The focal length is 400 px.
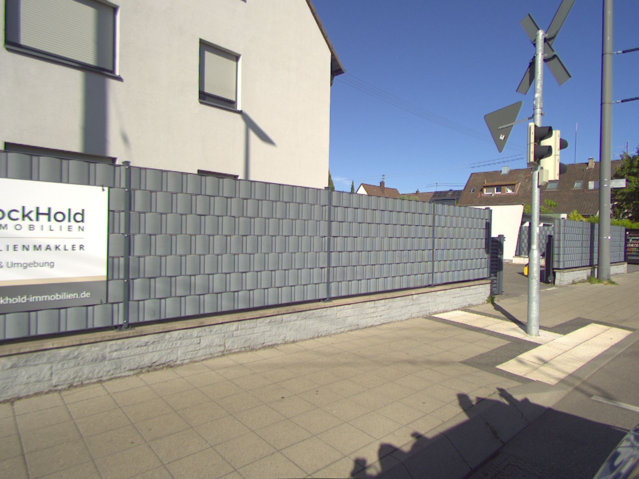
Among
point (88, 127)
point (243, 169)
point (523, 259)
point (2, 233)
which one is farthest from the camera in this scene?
point (523, 259)

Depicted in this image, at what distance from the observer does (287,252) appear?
15.9 ft

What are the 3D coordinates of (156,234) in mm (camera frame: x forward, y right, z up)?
(3841, -1574, 46)

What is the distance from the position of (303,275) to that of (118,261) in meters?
2.17

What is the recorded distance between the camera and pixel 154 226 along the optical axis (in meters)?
3.80

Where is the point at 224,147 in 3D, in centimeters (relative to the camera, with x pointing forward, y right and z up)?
(969, -232, 218)

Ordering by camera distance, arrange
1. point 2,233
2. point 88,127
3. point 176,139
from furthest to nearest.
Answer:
1. point 176,139
2. point 88,127
3. point 2,233

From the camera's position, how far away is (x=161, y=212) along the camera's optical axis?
12.7 feet

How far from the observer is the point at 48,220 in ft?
10.7

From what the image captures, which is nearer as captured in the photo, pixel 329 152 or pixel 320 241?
pixel 320 241

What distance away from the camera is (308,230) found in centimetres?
506

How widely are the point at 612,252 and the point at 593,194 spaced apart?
25.4 m

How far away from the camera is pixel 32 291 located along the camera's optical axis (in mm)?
3191

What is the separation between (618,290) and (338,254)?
943cm

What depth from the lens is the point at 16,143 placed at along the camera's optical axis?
6925 mm

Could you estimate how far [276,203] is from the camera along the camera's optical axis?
4.77 metres

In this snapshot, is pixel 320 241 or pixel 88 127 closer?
pixel 320 241

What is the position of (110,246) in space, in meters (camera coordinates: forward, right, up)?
(3.57, -1.87, -0.06)

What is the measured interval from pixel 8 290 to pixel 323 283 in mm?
3277

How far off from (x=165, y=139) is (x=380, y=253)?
217 inches

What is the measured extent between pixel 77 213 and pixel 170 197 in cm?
81

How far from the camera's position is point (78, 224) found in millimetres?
3382

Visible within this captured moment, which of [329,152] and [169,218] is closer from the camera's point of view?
[169,218]
